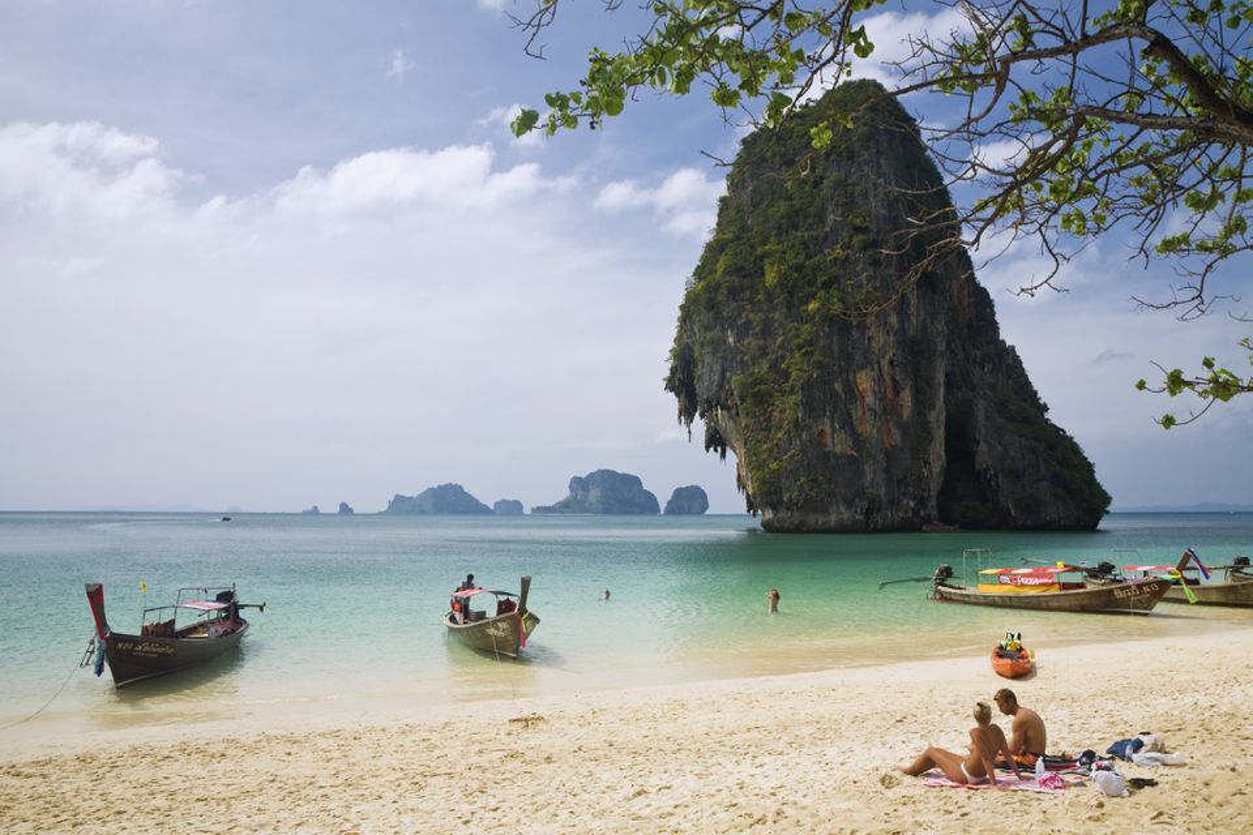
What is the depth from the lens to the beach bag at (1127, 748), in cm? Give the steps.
Opposite edges: (1106, 749), (1141, 749)
Real span across the view ≈ 27.5 cm
Span in the image = 1141 - 1106 = 35 px
Focal length ≈ 730 px
Distance from the camera = focal length · real span / span in the image = 730 · 27.5 / 35 = 573.6 cm
